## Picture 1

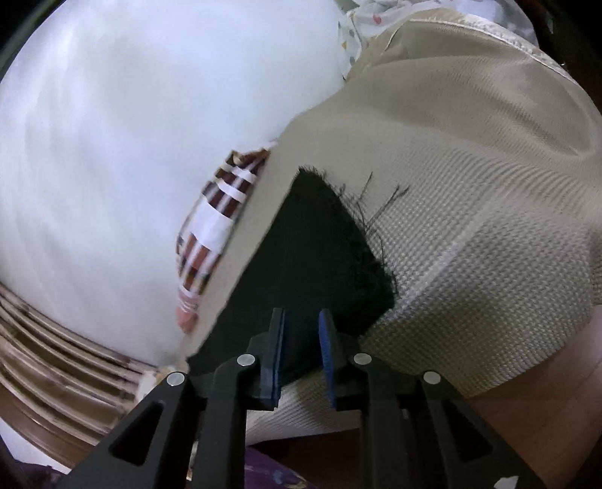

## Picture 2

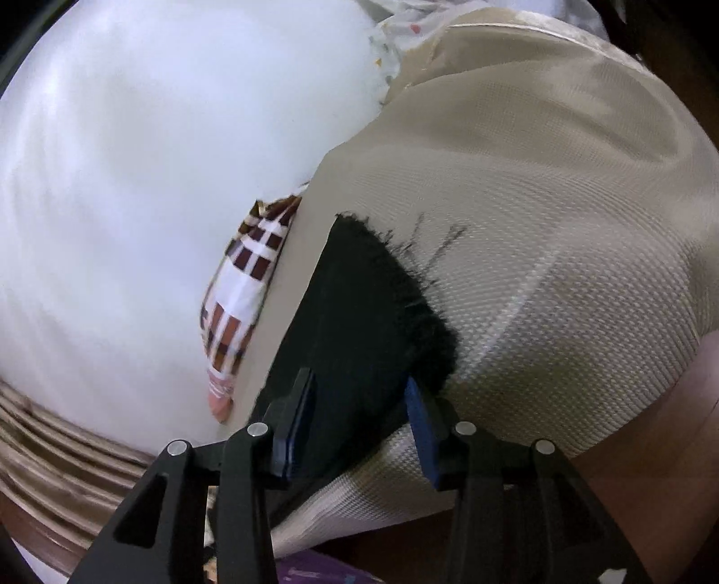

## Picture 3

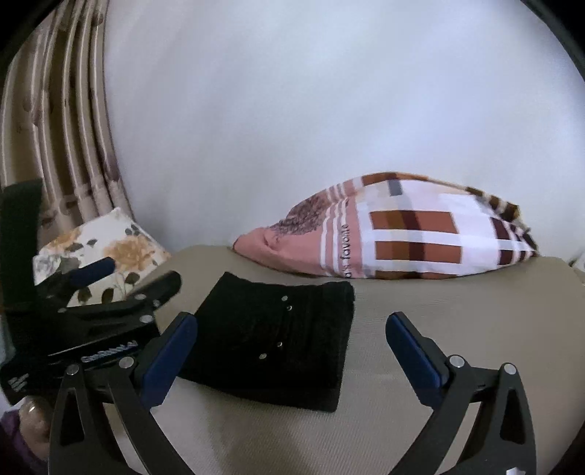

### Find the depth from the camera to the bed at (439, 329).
26.1 cm

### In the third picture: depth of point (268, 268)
49.9 cm

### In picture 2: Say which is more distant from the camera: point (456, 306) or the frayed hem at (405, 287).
the frayed hem at (405, 287)

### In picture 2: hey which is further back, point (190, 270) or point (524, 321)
point (190, 270)

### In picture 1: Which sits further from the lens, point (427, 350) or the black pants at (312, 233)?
the black pants at (312, 233)

